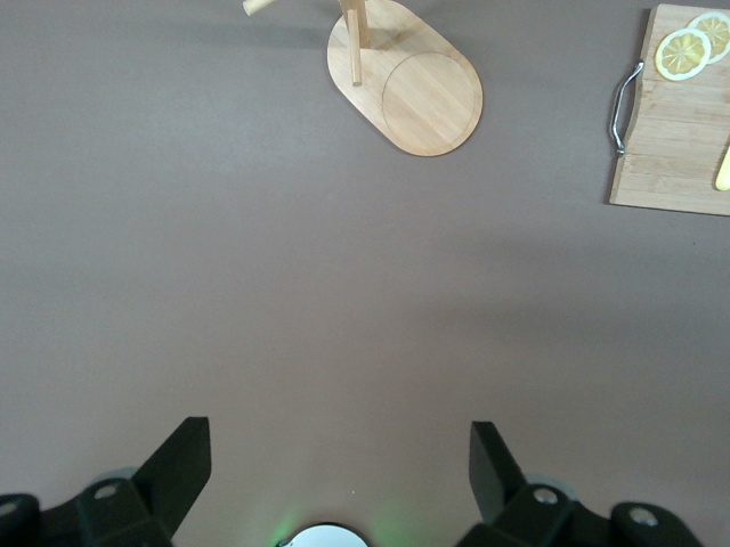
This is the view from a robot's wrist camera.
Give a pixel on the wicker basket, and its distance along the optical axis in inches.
This image doesn't seem to have a wicker basket in it.
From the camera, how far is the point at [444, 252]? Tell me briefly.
Depth: 24.3 inches.
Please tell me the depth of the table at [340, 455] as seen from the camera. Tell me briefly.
That's 27.3 inches.
